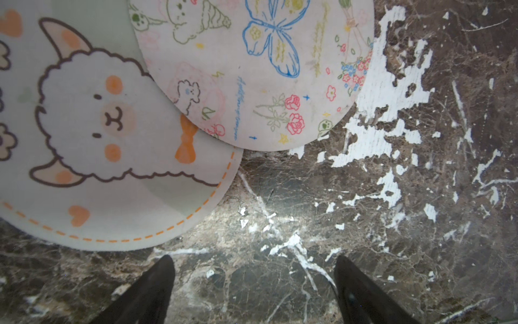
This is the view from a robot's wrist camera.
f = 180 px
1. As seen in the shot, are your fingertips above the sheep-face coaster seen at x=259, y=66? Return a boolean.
False.
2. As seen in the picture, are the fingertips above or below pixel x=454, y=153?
The fingertips appear below pixel x=454, y=153 in the picture.
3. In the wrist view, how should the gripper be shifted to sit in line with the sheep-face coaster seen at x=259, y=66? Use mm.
The in-plane displacement between the gripper axis and the sheep-face coaster seen at x=259, y=66 amounts to 4 millimeters right and 86 millimeters up.
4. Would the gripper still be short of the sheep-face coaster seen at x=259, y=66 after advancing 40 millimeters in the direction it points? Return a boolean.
true
